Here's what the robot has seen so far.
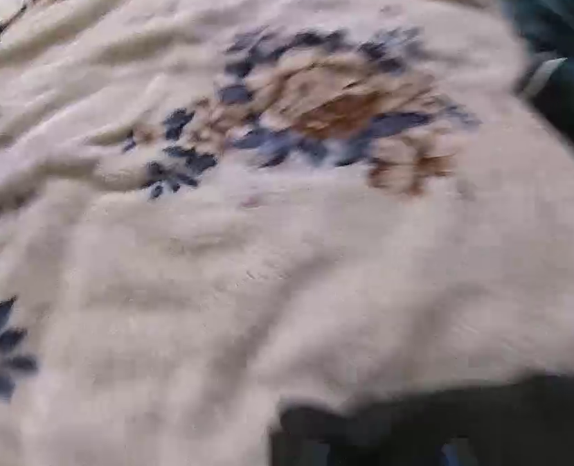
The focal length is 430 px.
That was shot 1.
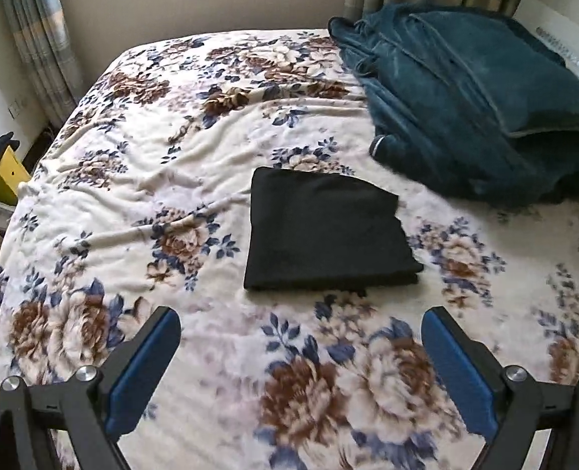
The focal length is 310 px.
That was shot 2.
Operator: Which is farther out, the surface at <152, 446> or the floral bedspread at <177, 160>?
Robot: the floral bedspread at <177, 160>
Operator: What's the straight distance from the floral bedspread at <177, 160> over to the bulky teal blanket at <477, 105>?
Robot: 696 mm
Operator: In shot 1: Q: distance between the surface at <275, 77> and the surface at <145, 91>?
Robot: 94 mm
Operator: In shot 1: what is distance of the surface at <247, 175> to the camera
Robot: 248 mm
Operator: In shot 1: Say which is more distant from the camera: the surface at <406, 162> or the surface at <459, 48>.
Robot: the surface at <459, 48>
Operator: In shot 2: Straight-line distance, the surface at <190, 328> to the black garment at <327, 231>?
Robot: 291 mm
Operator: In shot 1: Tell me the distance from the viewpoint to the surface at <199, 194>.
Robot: 238 mm
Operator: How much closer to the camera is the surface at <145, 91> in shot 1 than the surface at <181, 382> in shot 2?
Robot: 131 mm
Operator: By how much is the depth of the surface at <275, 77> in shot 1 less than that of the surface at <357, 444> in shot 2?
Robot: 65 mm
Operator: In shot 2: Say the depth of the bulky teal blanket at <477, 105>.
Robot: 540 mm
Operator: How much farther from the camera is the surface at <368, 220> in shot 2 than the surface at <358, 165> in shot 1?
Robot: 309 mm
